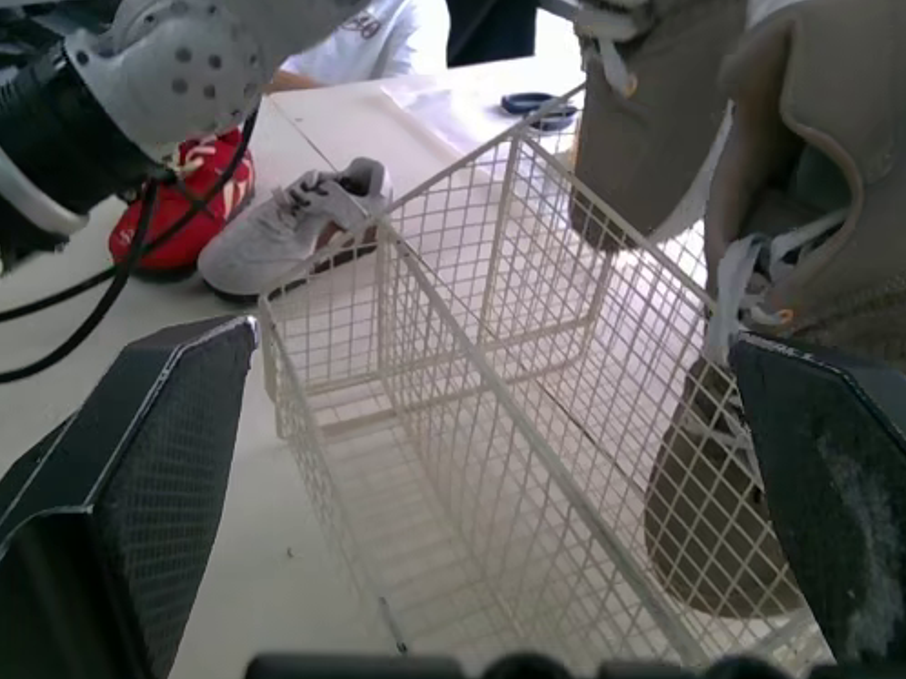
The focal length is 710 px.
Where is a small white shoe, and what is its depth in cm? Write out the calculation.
Pixel: (284, 230)
Opposite edges: (208, 285), (380, 163)
Apparent span = sqrt((380 - 208)**2 + (285 - 163)**2) = 211 px
True span ~ 15.1 cm
Depth = focal length * true span / apparent span = 710 * 15.1 / 211 = 50.8 cm
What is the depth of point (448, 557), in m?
0.367
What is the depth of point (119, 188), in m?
0.273
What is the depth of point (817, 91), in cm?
18.6
